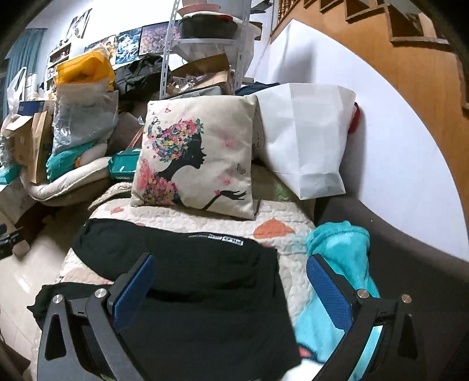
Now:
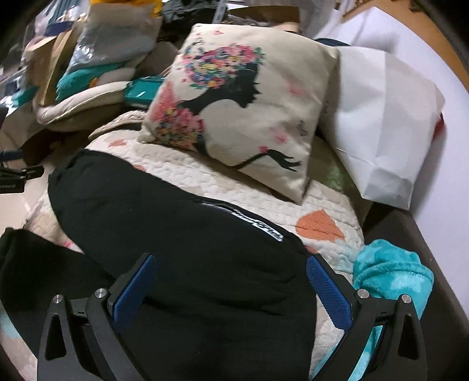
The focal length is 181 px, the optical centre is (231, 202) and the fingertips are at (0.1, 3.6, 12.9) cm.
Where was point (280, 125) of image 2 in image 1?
[224, 173]
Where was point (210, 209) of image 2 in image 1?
[194, 239]
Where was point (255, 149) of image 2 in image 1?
[213, 193]
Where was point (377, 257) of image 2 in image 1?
[315, 234]
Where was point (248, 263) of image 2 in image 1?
[225, 262]
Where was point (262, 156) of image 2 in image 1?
[218, 197]
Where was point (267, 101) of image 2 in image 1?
[212, 158]
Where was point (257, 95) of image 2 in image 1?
[204, 157]
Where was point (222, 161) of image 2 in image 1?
[194, 207]
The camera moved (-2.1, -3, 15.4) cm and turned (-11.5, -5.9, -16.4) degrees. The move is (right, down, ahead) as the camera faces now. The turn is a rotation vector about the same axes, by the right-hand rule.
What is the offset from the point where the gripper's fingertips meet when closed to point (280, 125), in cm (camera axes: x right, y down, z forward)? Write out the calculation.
Same point in image 1: (224, 173)
Lens distortion: too large to triangulate
Depth by eye: about 28.0 cm
Right of the camera: about 8.2 cm
Down from the camera: about -13.0 cm
Offset = (right, down, depth) - fingertips = (8.2, -13.0, 28.0) - (0.1, 3.6, 12.9) = (8.1, -16.6, 15.1) cm
Between the fingers? no
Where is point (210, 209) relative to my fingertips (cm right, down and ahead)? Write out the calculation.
Same point in image 1: (194, 239)
Lens distortion: too large to triangulate
Depth by eye: about 25.3 cm
Right of the camera = (x - centre x) * depth / focal length = (210 - 231) * 25.3 / 181 = -2.9 cm
Down from the camera = (y - centre y) * depth / focal length = (209 - 202) * 25.3 / 181 = 1.0 cm
Offset = (right, down, depth) - fingertips = (-2.9, 1.0, 25.3) - (0.1, 3.6, 12.9) = (-3.0, -2.6, 12.4) cm
Between the fingers? no
